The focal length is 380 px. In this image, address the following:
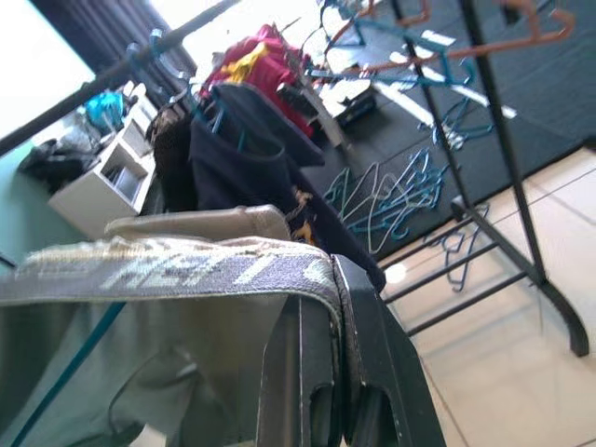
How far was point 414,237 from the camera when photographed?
1.188m

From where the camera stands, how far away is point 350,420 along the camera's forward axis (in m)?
0.066

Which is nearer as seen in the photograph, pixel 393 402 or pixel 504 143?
pixel 393 402

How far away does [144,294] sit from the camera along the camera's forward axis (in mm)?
98

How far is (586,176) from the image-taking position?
0.995 meters

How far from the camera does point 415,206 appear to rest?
1.278m

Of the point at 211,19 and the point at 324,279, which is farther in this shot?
the point at 211,19

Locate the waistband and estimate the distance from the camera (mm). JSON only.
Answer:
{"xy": [187, 264], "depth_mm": 100}

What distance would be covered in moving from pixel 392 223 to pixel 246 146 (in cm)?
88.9

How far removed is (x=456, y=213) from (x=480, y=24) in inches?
27.13

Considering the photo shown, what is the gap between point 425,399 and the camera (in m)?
0.066

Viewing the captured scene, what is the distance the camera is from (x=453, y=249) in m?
1.077

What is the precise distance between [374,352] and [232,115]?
0.472m

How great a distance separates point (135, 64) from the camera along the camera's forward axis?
0.450 m

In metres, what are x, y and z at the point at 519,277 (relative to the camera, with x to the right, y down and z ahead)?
(0.472, 0.131, 0.791)

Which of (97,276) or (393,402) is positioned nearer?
(393,402)

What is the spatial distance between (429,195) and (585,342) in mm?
648

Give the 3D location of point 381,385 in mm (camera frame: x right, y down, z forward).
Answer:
(15, 30, 65)
